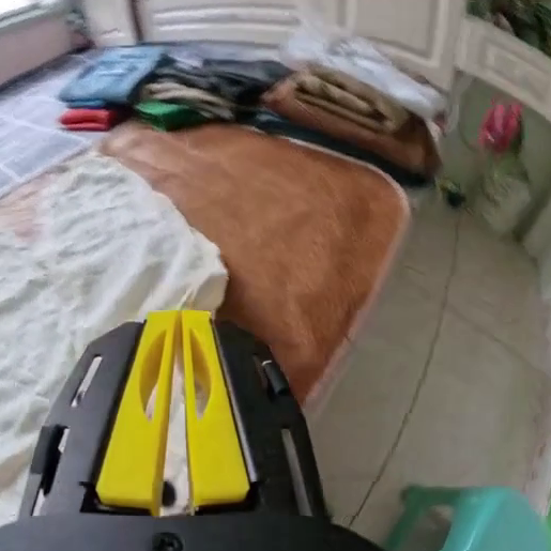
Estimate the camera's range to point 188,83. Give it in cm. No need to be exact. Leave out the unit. 62
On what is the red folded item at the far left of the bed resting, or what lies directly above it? It is beneath blue folded fabric
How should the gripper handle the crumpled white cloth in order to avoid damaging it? Pinch a fold and lift gently
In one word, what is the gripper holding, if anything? Nothing
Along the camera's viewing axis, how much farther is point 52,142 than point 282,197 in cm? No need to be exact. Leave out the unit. 11
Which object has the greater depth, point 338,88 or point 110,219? point 338,88
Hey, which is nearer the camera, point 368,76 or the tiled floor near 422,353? point 368,76
